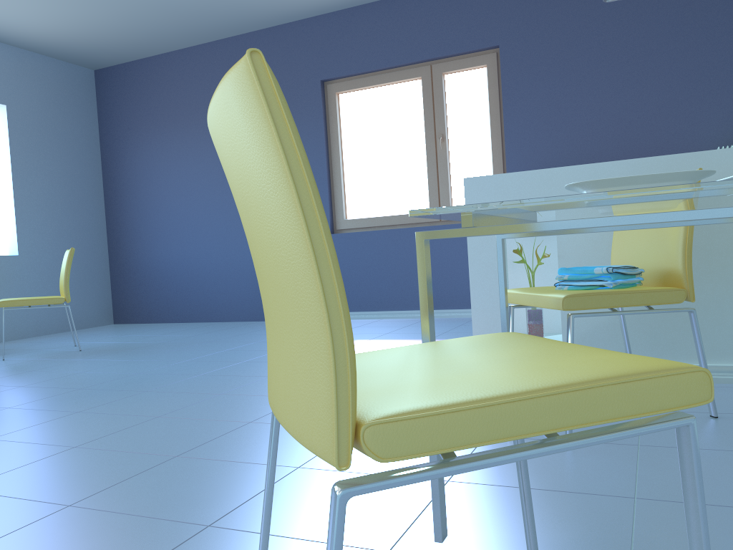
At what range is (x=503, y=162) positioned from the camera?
15.4 ft

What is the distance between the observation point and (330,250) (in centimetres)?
56

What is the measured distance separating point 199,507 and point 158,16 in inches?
181

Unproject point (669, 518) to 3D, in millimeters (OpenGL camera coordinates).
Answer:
(558, -447, -1168)

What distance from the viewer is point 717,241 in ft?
7.12

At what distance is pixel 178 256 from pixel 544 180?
4.28 metres

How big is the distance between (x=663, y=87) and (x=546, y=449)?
13.9 feet

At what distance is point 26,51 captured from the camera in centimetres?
555

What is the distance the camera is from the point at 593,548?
42.2 inches

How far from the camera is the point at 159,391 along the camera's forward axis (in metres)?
2.69

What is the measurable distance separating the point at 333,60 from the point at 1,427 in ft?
12.6

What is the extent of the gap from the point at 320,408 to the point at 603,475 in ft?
3.44

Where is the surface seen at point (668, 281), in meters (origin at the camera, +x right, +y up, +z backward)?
(0.87, -0.02, -1.84)

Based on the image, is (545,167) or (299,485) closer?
(299,485)

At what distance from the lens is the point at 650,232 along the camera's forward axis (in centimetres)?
192

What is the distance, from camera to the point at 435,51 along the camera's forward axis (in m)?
4.80

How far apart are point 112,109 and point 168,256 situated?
5.11 ft

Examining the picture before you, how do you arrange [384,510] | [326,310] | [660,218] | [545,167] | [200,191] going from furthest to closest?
[200,191] > [545,167] > [384,510] > [660,218] > [326,310]

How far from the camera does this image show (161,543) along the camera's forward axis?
1.20 meters

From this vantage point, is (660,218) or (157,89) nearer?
(660,218)

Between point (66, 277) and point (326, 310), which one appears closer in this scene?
point (326, 310)

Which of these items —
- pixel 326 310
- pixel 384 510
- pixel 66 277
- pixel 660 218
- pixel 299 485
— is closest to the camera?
pixel 326 310

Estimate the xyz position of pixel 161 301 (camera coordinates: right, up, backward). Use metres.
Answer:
(-1.95, -0.25, -6.03)
